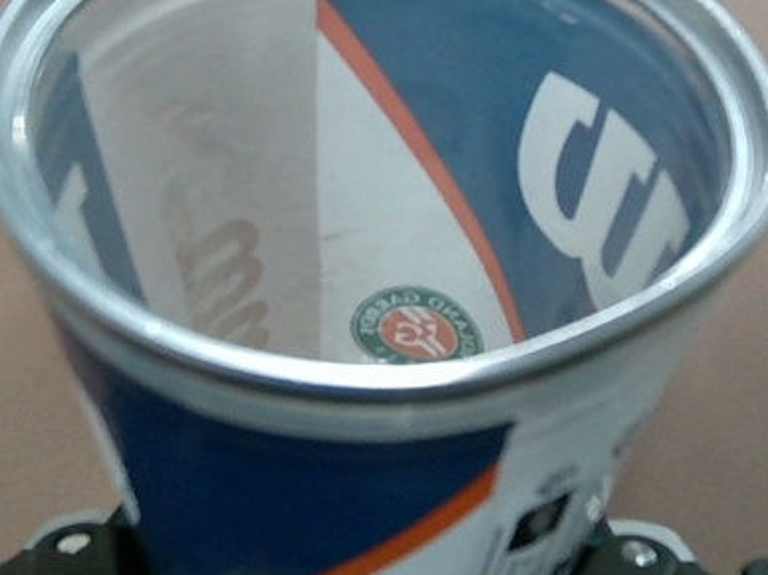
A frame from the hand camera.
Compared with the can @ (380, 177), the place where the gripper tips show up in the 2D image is lower.
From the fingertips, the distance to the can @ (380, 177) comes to 6.9 centimeters.
